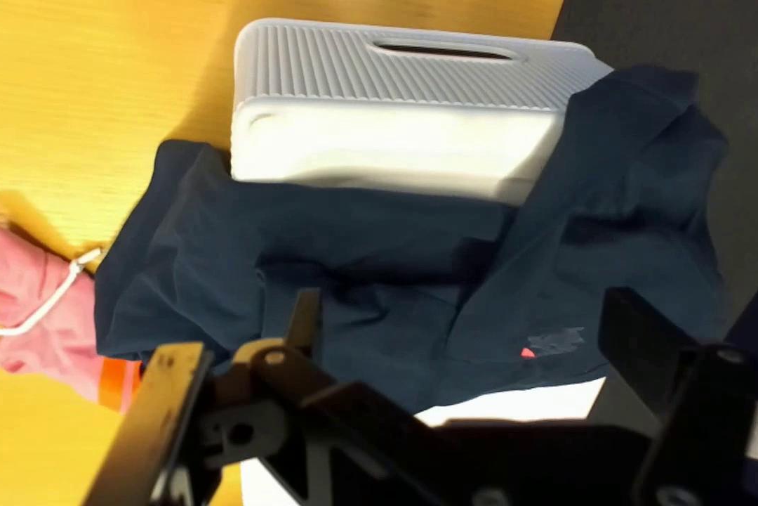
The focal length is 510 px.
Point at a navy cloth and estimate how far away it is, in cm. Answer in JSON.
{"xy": [462, 282], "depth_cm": 30.2}
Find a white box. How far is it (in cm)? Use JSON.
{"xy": [403, 109], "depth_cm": 25.9}
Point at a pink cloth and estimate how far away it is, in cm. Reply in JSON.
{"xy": [22, 273], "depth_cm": 42.4}
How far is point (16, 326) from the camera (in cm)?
44.6
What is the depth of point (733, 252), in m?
1.594
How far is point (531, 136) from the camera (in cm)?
27.5
